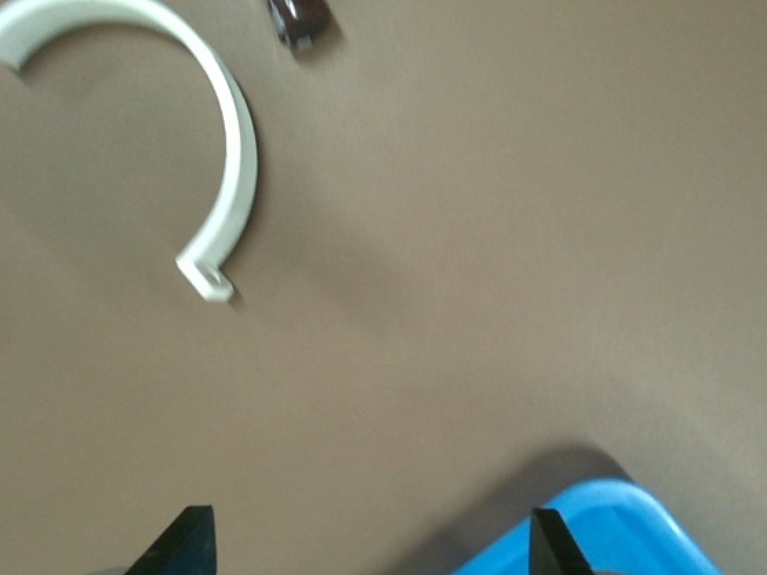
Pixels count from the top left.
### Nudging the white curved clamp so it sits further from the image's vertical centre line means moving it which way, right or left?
Left

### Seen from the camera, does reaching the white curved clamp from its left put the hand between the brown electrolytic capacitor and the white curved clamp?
No

